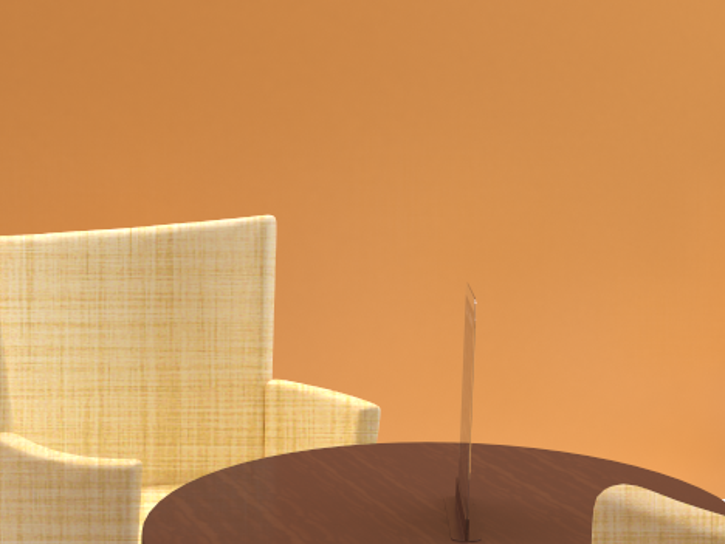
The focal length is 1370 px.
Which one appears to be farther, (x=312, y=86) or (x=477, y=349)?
(x=477, y=349)

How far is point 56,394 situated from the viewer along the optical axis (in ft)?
9.02

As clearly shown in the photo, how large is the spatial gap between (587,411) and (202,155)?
1.32 m

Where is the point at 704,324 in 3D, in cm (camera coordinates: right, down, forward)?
(101, 16, 398)

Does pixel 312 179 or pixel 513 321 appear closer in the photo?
pixel 312 179

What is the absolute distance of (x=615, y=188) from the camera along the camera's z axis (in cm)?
383

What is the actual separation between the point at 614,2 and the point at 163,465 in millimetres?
1797

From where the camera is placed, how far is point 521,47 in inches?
145

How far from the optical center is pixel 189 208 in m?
3.47

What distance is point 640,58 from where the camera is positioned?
3796 mm

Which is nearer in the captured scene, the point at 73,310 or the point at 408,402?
the point at 73,310

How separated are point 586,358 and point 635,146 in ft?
2.03

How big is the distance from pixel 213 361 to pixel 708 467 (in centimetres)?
180

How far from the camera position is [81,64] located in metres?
3.35

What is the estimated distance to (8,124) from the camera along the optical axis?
10.9 feet

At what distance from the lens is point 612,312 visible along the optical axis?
12.7 feet

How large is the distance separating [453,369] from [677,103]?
100 cm

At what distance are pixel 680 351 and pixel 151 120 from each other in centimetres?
166

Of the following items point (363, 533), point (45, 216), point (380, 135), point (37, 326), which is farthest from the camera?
point (380, 135)

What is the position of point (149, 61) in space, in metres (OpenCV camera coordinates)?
(-0.51, -0.51, 3.40)

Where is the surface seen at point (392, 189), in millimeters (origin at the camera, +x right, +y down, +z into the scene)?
(81, -216, 3628)

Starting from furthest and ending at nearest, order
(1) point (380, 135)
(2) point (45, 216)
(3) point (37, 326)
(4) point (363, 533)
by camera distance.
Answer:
(1) point (380, 135)
(2) point (45, 216)
(3) point (37, 326)
(4) point (363, 533)

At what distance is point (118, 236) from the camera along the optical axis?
2857 millimetres
